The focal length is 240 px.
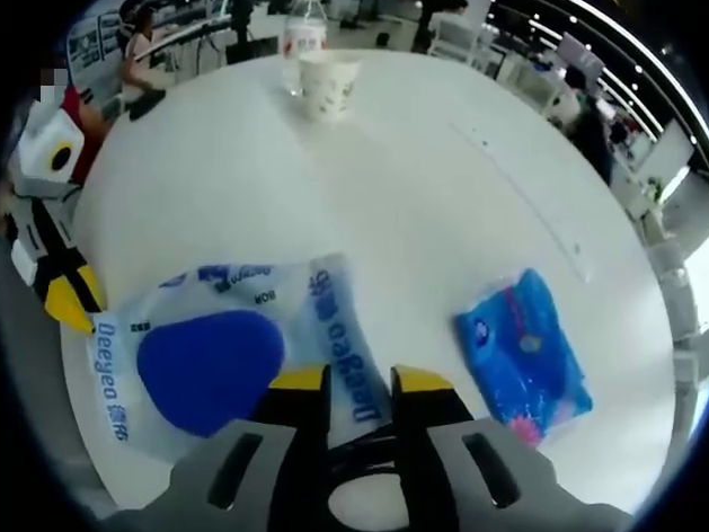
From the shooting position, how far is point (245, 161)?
202 mm

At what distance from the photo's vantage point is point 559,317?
0.165m

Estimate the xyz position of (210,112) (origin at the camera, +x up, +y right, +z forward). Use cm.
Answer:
(22.4, -21.3, 24.9)

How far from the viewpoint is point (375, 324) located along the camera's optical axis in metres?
0.148

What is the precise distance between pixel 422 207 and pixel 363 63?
45.3 centimetres

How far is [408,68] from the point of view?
16.64 inches

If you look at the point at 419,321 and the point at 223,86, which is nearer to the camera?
the point at 419,321

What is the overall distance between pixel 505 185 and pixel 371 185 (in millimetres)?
174

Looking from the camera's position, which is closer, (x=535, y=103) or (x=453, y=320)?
(x=453, y=320)

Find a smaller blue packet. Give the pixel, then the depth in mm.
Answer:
(522, 355), 129 mm

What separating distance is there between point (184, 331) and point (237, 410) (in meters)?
0.059

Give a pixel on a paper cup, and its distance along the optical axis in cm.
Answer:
[329,86], 20.0 cm

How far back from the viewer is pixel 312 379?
8.9cm

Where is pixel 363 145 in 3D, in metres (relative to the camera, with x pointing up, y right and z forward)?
(0.126, 0.009, 0.229)

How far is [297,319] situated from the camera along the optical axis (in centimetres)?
13.2

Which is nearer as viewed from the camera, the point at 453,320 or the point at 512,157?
the point at 453,320

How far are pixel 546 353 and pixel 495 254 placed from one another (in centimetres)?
9.9

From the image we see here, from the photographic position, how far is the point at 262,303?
0.441 ft

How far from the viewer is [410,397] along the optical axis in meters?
0.079
